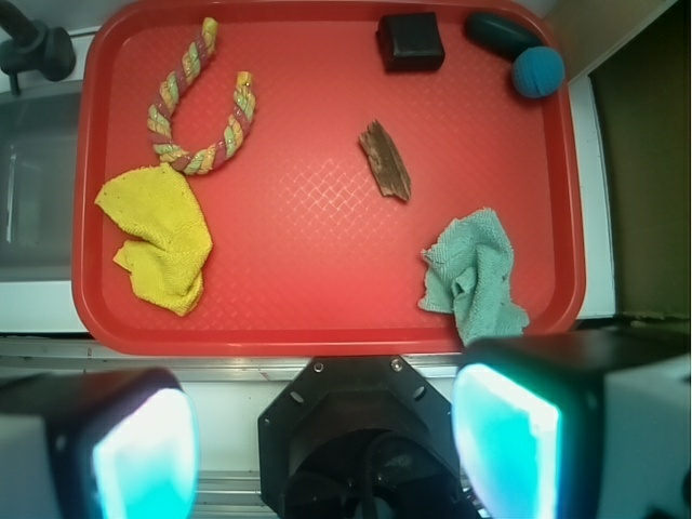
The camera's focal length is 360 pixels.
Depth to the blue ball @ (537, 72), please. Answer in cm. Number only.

27.3

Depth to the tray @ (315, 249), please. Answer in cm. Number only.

28.4

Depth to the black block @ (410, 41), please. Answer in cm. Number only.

27.8

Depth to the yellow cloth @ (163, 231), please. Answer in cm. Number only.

26.9

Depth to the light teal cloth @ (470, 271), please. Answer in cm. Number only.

27.7

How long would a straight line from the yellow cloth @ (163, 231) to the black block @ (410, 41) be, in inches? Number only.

9.7

